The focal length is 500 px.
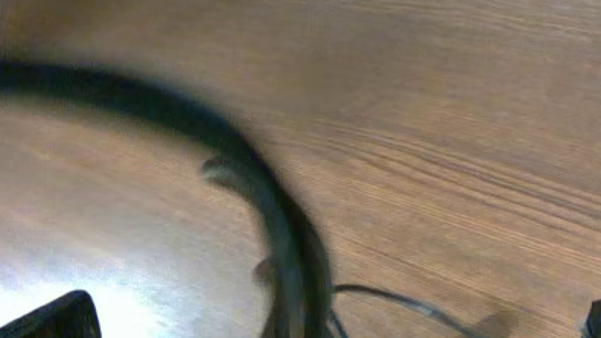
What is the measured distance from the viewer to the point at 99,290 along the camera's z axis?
0.54 metres

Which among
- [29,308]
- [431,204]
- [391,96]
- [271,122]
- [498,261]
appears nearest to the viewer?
[498,261]

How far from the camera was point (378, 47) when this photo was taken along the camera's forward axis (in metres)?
0.50

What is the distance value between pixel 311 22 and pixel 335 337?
1.085ft

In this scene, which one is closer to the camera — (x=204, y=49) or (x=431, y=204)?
(x=431, y=204)

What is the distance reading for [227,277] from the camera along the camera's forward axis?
48.0 cm

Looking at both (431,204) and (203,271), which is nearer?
(431,204)

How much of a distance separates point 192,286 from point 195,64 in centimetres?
26.0

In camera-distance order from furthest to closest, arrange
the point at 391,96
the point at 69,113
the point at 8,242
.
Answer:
the point at 69,113 → the point at 8,242 → the point at 391,96

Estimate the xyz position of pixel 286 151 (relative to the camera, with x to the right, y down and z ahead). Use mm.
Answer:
(-12, -18, 501)

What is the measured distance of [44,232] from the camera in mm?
600

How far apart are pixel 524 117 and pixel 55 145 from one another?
0.55m

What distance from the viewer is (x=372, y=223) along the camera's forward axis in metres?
0.44

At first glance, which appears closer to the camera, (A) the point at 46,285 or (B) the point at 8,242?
(A) the point at 46,285

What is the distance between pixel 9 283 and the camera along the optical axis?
59.2cm

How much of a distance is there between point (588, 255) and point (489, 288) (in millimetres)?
78

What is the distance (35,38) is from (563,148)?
2.373 ft

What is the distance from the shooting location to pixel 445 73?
0.46m

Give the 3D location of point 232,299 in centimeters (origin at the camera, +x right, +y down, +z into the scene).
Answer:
(-6.1, 11.9, 47.0)

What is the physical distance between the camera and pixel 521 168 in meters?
0.40

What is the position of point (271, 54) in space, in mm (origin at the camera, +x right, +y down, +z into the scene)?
(-31, -129, 555)

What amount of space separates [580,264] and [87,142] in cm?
54.9

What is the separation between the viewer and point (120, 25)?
67.9 centimetres
